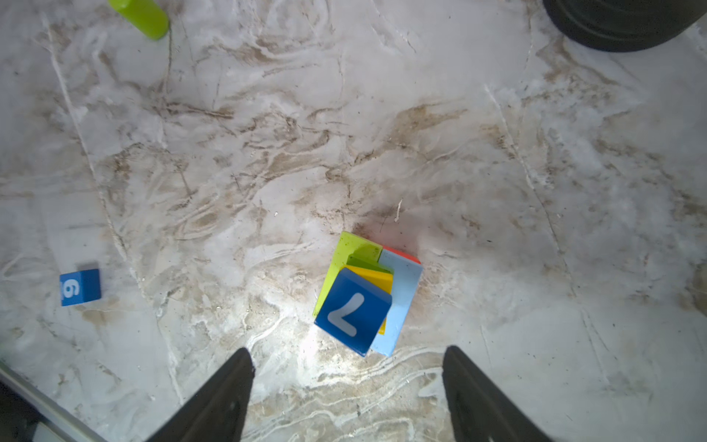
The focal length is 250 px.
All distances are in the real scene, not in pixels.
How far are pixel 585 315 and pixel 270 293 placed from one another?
0.819 ft

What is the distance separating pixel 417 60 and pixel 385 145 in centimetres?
7.4

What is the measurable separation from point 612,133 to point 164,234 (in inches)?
15.52

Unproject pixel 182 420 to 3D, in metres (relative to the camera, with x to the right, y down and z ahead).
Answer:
(-0.042, 0.047, 0.062)

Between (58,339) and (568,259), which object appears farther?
(58,339)

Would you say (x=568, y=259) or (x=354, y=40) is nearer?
(x=568, y=259)

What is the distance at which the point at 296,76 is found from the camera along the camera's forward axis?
23.1cm

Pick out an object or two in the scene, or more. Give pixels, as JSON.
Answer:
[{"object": "lime green cylinder", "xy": [141, 15]}]

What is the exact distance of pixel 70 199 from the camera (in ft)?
0.89

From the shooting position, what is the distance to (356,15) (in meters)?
0.22

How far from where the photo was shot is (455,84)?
0.21 m

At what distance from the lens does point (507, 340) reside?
0.626 feet

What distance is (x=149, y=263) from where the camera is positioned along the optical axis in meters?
0.25

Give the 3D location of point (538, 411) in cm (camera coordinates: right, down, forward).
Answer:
(14.2, 13.5, 18.5)

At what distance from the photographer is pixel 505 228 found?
19.5 centimetres

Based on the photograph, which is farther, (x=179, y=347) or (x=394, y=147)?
(x=179, y=347)

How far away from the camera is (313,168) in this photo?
0.22 m

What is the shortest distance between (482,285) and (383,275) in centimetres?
10.6
